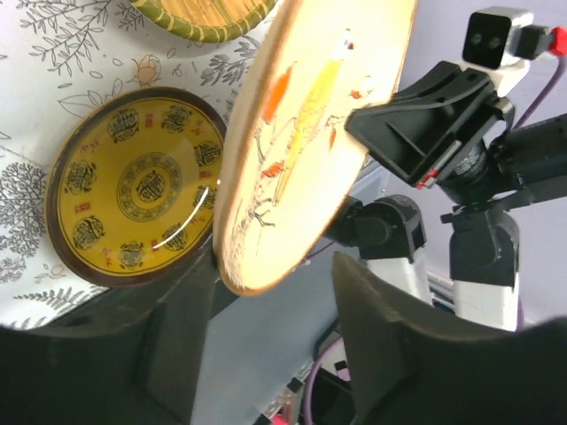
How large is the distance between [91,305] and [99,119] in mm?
147

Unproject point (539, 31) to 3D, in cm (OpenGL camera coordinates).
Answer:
(19.6, 13.7, -25.6)

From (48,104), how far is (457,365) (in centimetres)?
22.3

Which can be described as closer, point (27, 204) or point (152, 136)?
point (27, 204)

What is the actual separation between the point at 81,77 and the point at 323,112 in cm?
14.1

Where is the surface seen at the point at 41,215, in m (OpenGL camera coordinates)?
(-0.144, 0.000, -0.210)

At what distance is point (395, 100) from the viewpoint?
0.269 metres

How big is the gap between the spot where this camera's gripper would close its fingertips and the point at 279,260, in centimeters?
6.8

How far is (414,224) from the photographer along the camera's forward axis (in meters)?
0.403

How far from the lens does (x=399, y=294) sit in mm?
94

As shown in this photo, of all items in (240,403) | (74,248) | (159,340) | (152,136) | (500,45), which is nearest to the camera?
(159,340)

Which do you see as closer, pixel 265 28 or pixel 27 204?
pixel 27 204

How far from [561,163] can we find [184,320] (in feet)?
1.124

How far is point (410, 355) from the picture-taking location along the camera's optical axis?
0.204 ft

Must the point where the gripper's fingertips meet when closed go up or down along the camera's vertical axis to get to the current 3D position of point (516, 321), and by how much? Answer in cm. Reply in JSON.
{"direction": "down", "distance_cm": 9.4}

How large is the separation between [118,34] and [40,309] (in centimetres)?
18.6

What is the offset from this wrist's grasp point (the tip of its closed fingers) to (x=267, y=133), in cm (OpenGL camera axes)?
(-0.3, 5.5, -0.5)

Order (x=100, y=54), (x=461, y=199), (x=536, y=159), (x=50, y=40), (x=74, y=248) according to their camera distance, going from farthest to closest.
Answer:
(x=461, y=199)
(x=536, y=159)
(x=74, y=248)
(x=100, y=54)
(x=50, y=40)

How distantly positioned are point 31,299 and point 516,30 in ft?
1.309

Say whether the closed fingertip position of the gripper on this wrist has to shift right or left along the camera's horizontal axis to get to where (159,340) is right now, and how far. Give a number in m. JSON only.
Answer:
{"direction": "left", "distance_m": 0.025}

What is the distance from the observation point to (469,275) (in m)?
0.354

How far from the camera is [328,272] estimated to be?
0.658 meters

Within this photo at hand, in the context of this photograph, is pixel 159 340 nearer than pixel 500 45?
Yes

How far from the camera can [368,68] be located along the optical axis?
8.94 inches

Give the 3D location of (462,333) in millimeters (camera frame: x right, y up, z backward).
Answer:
(33, -21, -61)

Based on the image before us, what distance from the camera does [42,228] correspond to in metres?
0.214

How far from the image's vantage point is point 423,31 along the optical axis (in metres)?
0.547
